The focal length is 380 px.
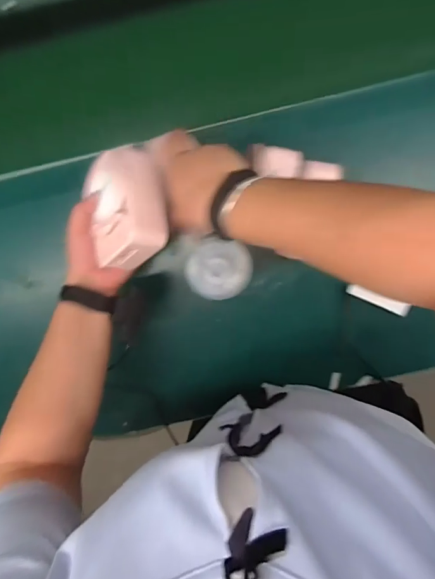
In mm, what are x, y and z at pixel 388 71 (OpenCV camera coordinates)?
(280, -359, 606)

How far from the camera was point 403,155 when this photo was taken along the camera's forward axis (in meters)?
0.632

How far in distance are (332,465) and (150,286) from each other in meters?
0.396

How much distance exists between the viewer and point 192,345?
61.5 centimetres

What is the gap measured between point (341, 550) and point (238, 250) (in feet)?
0.980

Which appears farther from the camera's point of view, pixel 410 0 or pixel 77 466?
pixel 410 0

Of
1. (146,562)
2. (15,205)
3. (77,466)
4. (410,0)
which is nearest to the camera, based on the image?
(146,562)

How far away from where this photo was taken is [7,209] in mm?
1104

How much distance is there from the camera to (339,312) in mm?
588

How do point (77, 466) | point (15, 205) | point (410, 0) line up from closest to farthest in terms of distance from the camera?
point (77, 466) → point (410, 0) → point (15, 205)

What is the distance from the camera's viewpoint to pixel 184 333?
0.612m

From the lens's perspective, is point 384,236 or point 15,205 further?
point 15,205

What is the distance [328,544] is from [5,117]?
3.916 ft

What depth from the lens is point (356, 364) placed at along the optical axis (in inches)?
23.76

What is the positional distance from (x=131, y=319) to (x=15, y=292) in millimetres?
757

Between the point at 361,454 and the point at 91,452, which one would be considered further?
the point at 91,452

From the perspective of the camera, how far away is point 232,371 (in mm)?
620

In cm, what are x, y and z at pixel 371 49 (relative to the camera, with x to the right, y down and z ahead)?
(25.2, -39.4, 60.4)

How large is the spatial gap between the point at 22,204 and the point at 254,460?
44.27 inches

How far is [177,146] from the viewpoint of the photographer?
0.440 meters

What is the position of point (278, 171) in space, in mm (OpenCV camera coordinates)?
(75, -146, 464)

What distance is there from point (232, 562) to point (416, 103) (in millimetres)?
644

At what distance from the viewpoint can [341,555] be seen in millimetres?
212
